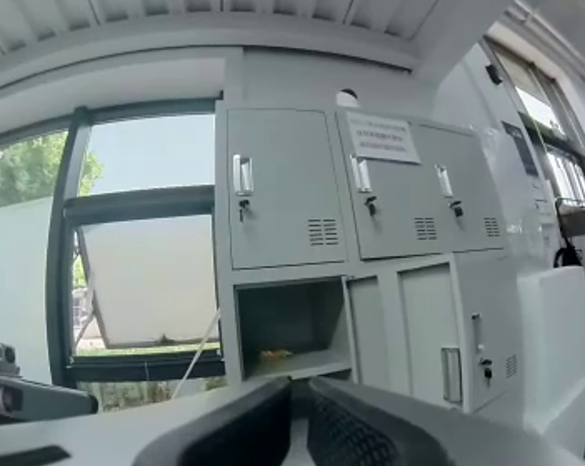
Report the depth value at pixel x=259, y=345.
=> 81.6 cm
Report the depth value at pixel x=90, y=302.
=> 118.8 cm
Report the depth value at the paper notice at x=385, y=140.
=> 68.1 cm
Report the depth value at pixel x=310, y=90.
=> 133.0 cm
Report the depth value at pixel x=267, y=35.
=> 125.3 cm
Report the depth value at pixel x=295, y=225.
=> 56.7 cm
